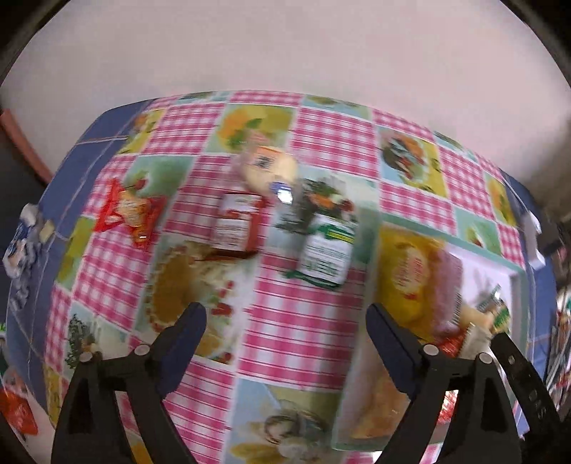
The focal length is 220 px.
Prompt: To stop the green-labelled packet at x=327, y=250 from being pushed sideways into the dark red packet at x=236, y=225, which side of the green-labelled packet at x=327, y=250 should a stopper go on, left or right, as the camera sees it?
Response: Left

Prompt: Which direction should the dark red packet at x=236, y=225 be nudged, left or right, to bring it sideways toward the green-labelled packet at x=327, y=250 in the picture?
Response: Right

